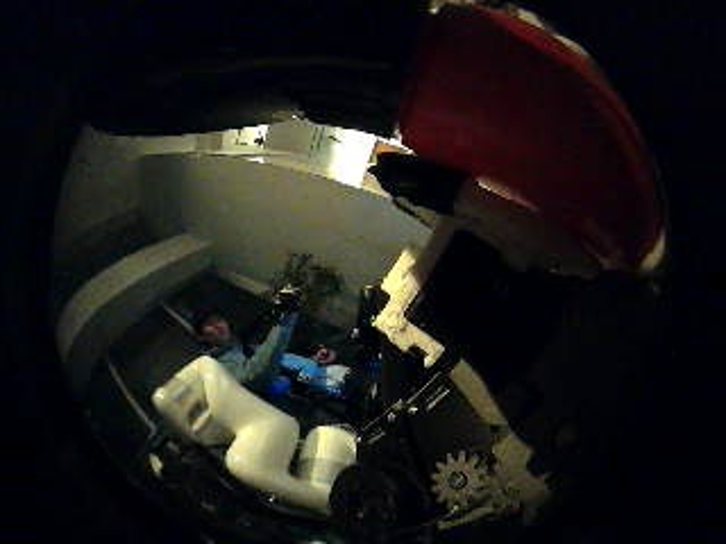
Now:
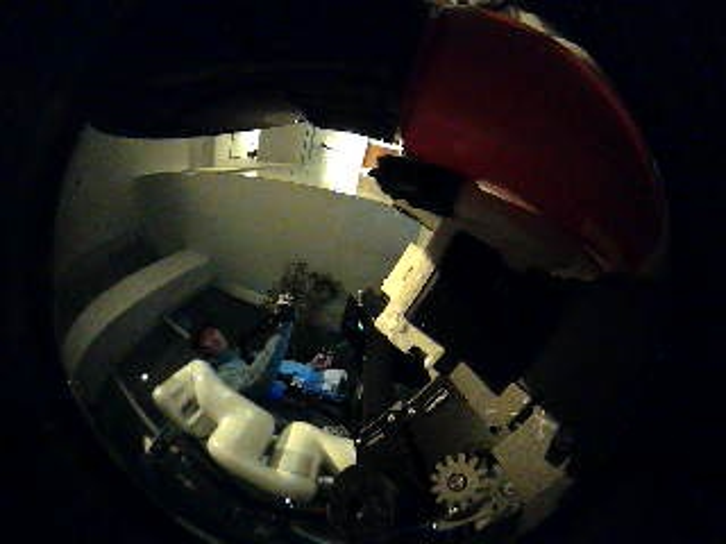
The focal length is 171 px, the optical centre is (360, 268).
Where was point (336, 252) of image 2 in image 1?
[342, 245]
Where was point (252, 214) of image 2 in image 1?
[257, 200]
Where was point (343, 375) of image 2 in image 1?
[347, 371]
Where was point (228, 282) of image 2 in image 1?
[227, 268]
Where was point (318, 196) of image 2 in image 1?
[324, 185]
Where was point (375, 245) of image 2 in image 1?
[381, 240]
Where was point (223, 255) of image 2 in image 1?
[224, 241]
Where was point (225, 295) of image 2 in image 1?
[223, 283]
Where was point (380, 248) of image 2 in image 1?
[383, 241]
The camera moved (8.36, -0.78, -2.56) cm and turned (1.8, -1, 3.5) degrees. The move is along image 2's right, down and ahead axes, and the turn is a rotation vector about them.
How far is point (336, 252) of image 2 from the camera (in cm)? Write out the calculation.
In image 1: (342, 245)
Lens distortion: small
With the camera's turn undone = (342, 245) rotated by (-1.8, 1, -3.5) degrees = (344, 252)
Parallax in x = 344 - 336 = 8 px, too small to triangulate
Estimated depth ~ 196.8 cm
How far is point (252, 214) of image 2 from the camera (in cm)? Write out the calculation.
In image 1: (257, 200)
Lens distortion: too large to triangulate
Estimated depth ~ 186.0 cm
